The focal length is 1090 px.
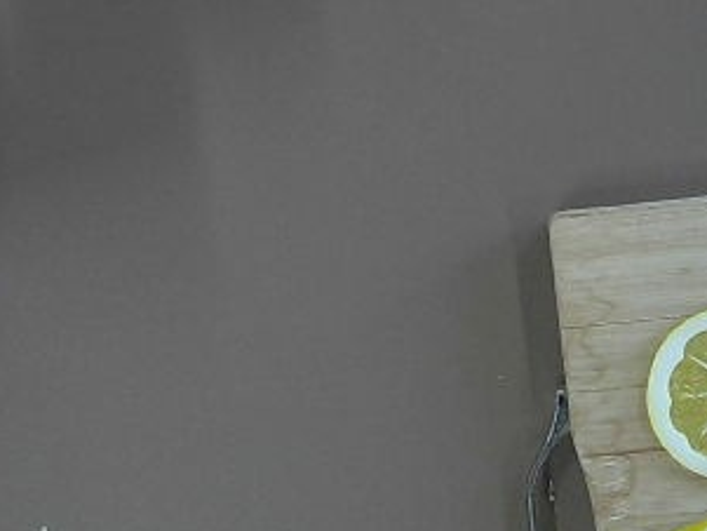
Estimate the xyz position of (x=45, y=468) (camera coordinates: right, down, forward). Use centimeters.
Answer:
(-10.9, 7.2, 40.8)

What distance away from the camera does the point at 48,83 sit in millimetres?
405

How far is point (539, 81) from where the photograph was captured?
14.86 inches

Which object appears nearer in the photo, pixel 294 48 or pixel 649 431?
pixel 649 431

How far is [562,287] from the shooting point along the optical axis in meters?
0.363

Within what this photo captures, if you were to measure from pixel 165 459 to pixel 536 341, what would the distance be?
0.452 ft

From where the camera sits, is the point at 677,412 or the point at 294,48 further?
the point at 294,48

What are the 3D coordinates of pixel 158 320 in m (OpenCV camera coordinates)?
(-0.069, 0.019, 0.400)

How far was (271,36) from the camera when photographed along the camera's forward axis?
0.392m

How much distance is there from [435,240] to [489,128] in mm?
44

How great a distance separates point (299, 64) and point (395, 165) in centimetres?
5.0

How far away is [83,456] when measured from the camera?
0.405 metres

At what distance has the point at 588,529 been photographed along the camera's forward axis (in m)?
0.379

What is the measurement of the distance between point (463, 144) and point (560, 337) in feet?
0.248

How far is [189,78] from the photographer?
0.397 metres

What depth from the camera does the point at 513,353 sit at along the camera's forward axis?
381 millimetres

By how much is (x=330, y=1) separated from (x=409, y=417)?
15.0 cm

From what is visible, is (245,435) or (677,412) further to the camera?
(245,435)

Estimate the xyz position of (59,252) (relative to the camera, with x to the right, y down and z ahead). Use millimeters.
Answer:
(-105, -5, 406)

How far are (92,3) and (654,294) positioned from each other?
0.739 ft

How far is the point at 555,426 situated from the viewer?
37.5 cm
